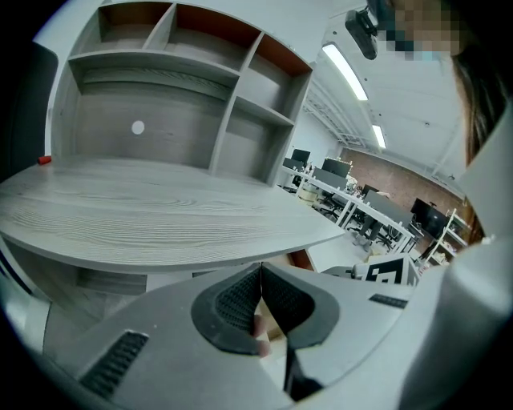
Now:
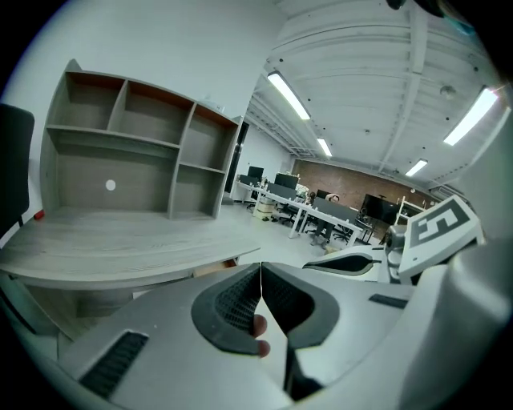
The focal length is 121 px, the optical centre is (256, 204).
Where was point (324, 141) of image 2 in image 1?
[379, 128]
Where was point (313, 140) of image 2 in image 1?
[366, 127]
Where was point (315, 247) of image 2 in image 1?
[357, 247]
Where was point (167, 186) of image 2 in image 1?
[212, 134]
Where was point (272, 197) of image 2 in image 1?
[318, 184]
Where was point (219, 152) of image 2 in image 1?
[283, 102]
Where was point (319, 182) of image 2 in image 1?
[367, 176]
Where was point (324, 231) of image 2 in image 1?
[368, 231]
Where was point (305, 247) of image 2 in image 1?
[347, 245]
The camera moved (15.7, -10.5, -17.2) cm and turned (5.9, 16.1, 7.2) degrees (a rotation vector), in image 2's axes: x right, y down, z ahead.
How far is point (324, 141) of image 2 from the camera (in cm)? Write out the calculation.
Match in image 1: (379, 128)
Lens distortion: too large to triangulate
Depth by eye ≈ 277.0 cm
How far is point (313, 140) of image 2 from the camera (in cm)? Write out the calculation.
Match in image 1: (366, 127)
Lens distortion: too large to triangulate
Depth by eye ≈ 353.8 cm
